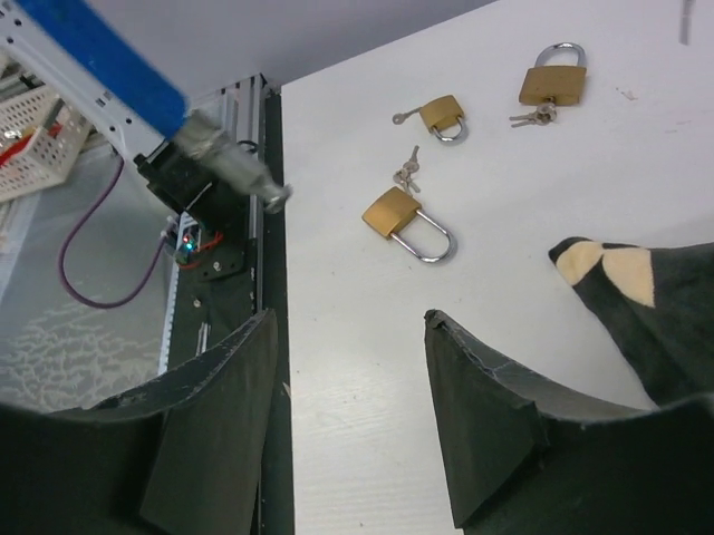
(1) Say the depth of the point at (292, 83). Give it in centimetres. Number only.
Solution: 72.0
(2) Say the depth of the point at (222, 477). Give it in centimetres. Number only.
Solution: 8.5
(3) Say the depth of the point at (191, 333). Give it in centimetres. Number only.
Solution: 52.7
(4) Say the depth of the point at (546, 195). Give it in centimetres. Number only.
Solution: 46.2
